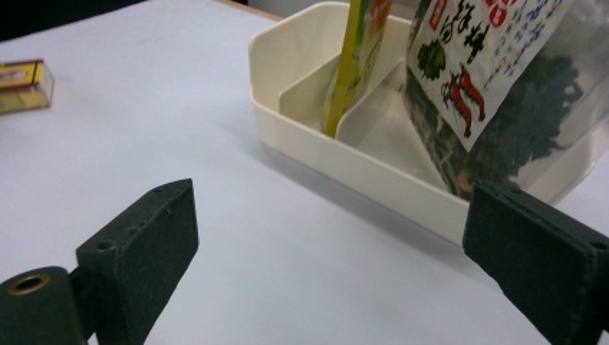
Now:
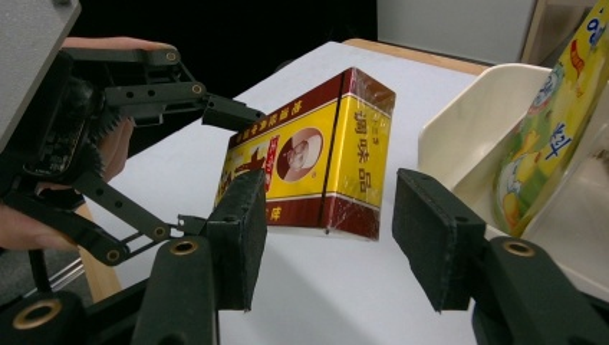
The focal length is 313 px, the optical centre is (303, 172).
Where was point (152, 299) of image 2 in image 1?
on the gripper
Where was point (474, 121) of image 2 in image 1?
[309, 55]
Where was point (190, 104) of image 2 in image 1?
moved
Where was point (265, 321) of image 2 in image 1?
[62, 250]
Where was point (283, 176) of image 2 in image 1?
out of view
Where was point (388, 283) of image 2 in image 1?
[219, 199]
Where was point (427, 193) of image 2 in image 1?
on the gripper
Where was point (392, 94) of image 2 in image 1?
out of view
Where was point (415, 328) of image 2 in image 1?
[242, 235]
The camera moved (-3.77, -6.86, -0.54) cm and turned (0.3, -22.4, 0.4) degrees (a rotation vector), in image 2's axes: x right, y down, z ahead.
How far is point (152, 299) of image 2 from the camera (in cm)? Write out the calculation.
Same point in image 1: it moves with the camera, so can't triangulate
Depth by eye ≈ 5.2 cm
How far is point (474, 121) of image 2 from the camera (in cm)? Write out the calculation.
Same point in image 1: (309, 55)
Lens distortion: small
With the camera's turn undone = (309, 55) rotated by (-0.3, 22.4, -0.4) degrees = (438, 46)
Parallax in y = 46 - 121 = -75 px
Pixels from centre = 46 - 172 = -126 px
Depth = (focal length · move down - pixels from centre · move ahead) / parallax = (313 · (-6.86) - (-126) · (-0.54)) / (-75) = (-2147.18 - 68.04) / (-75) = -2215.22 / (-75) = 29.5 cm
